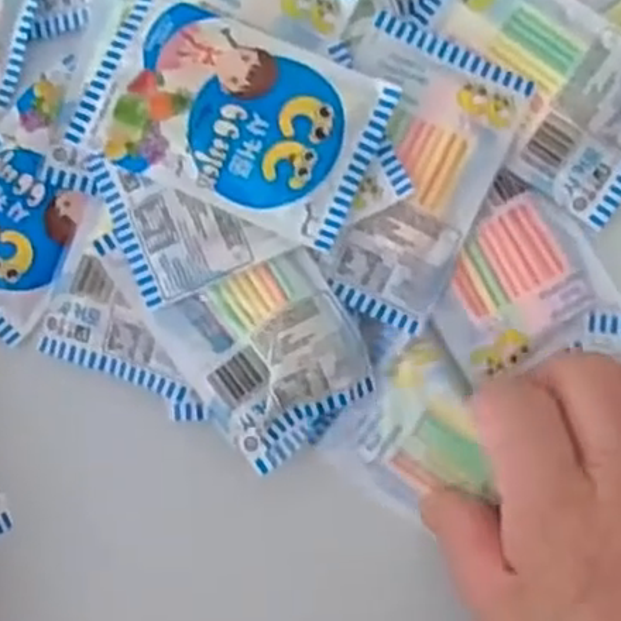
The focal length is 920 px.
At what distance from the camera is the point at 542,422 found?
0.29m

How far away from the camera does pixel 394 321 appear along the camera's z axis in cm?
33.1

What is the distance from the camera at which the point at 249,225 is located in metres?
0.33

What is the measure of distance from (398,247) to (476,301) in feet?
0.12

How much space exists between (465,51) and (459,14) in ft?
0.05

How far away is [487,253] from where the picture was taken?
0.34 m

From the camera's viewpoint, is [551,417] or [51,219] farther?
[51,219]

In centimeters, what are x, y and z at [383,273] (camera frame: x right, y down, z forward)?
(2.6, -1.3, 33.2)

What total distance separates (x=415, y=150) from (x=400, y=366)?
7.8 centimetres

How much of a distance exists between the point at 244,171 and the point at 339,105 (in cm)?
4.1

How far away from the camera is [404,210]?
0.33m

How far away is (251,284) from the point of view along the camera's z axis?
329 mm

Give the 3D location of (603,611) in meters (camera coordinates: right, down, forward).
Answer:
(0.082, 0.085, 0.257)

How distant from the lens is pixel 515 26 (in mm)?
346

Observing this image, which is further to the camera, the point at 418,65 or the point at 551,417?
the point at 418,65

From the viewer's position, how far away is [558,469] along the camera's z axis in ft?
0.91

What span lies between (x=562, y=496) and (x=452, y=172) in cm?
12.5

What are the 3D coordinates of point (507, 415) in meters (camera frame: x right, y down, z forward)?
(0.062, 0.034, 0.291)

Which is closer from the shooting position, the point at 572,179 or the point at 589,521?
the point at 589,521

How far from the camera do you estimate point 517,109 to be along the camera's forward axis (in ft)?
1.12
